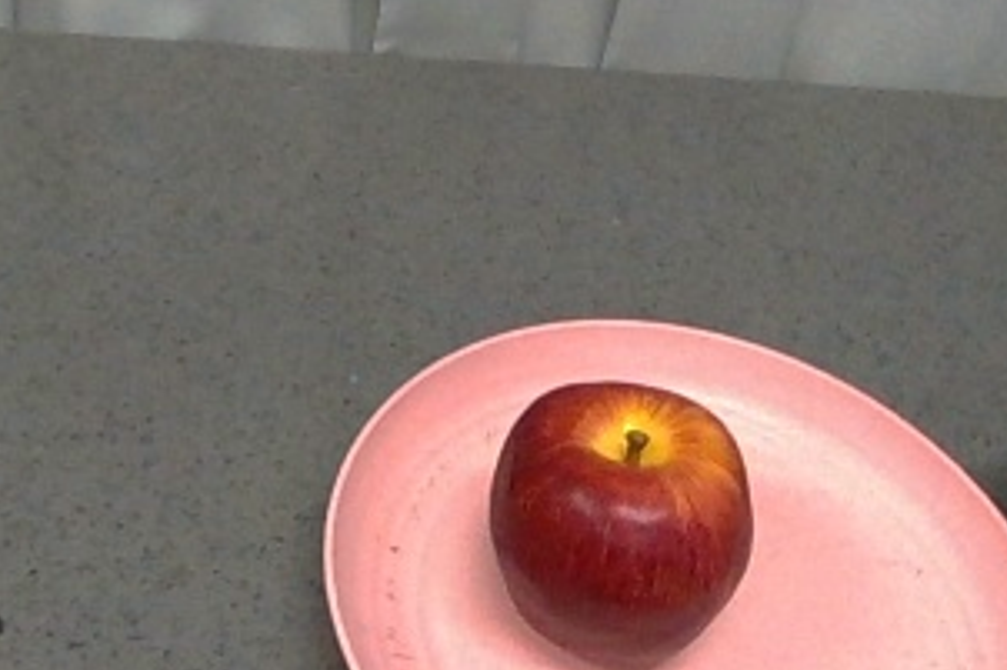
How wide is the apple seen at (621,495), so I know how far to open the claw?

7.4 cm.

